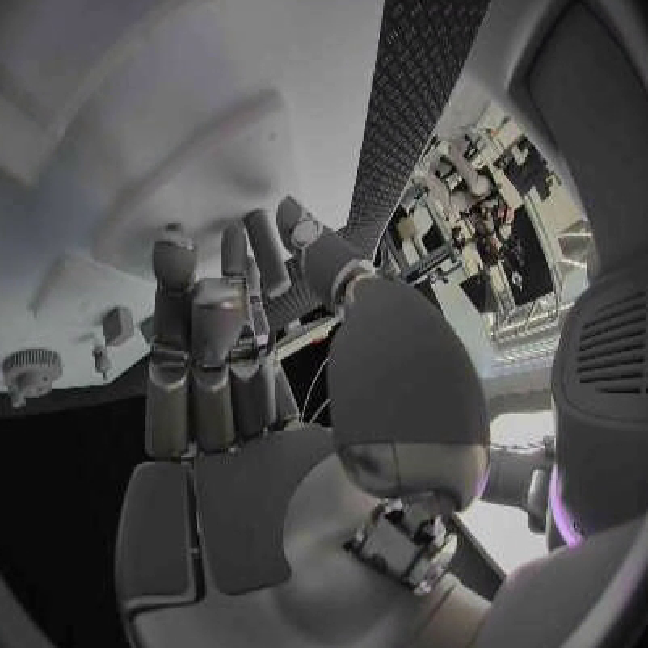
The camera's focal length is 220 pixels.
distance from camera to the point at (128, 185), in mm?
58 millimeters.
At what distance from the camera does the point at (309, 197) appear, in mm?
150 millimeters.
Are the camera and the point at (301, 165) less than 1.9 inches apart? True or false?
False.
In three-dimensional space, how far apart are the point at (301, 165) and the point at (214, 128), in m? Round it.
0.06 meters.
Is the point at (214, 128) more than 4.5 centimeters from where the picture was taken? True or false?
True.
